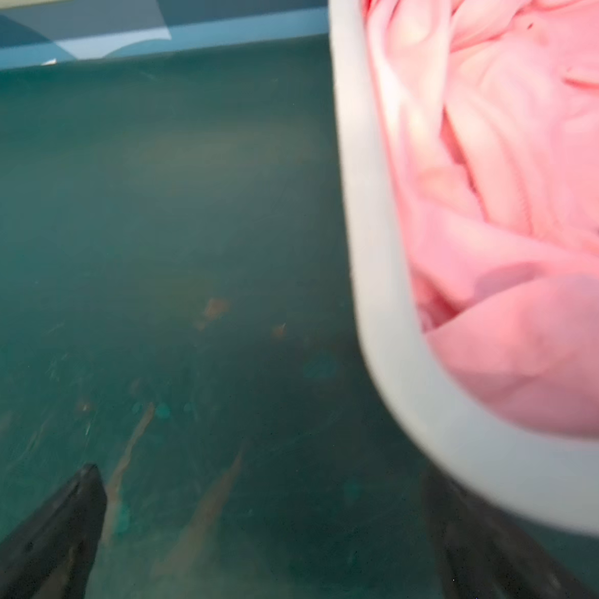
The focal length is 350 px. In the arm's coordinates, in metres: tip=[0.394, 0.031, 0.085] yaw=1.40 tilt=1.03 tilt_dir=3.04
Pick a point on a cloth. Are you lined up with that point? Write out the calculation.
Cloth: at (570, 188)
Where the gripper would land, going straight down: (269, 500)
Error right in the image ≈ 0.131 m
Error up in the image ≈ 0.100 m
Image right, in the arm's axes = (cos(yaw), sin(yaw)) = (cos(1.40), sin(1.40)) = (0.170, 0.985)
Image up, in the arm's axes = (-sin(yaw), cos(yaw)) = (-0.985, 0.170)
Move = error right * image right + error up * image up = 0.131 * (0.170, 0.985) + 0.100 * (-0.985, 0.170) = (-0.076, 0.146) m
Target = tip + move = (0.394, 0.031) + (-0.076, 0.146) = (0.318, 0.177) m
Distance to move = sqrt((-0.076)^2 + 0.146^2) = 0.165 m
Lined up (within 0.02 m)? 0.165 >= 0.02, so no
